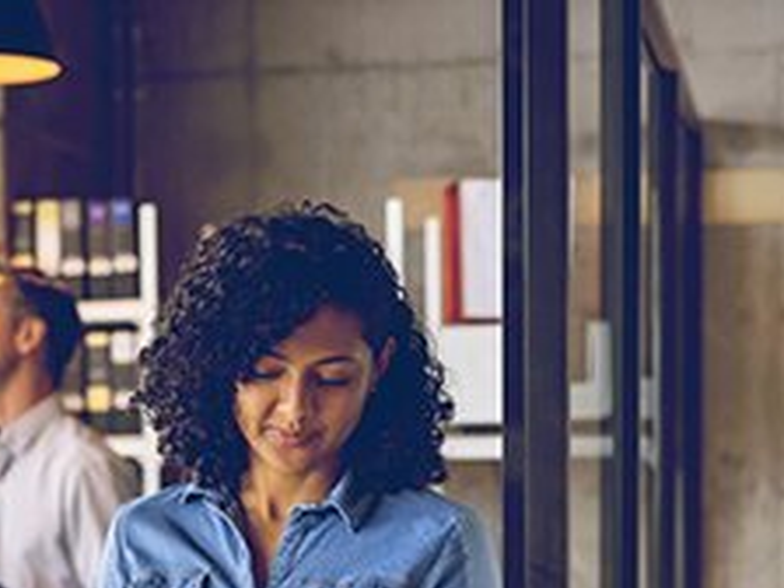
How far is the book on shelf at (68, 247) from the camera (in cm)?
514.5
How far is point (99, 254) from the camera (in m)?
5.12
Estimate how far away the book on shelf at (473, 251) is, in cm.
483.2
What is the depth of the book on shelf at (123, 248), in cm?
510.5
